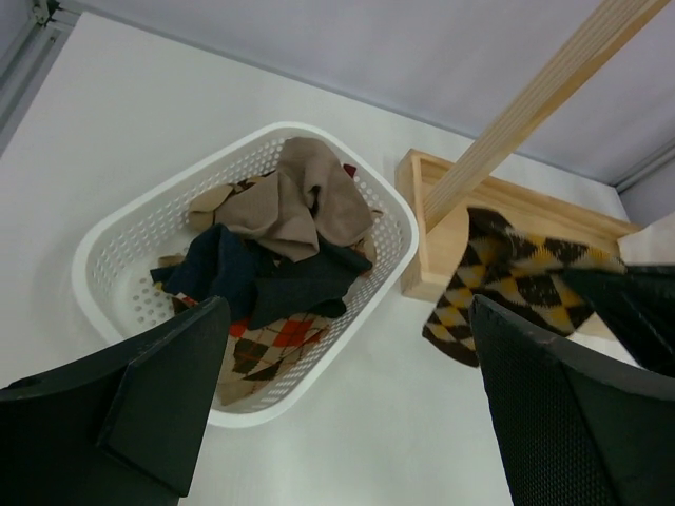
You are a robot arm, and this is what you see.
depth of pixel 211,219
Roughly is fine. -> It's 18 in away.
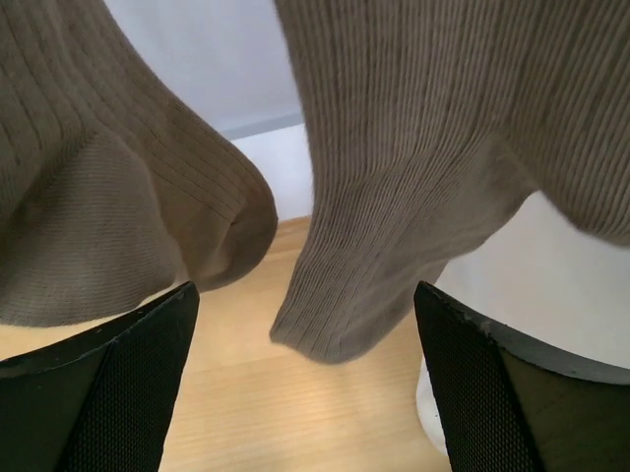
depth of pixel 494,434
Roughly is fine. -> It's 4 in away.
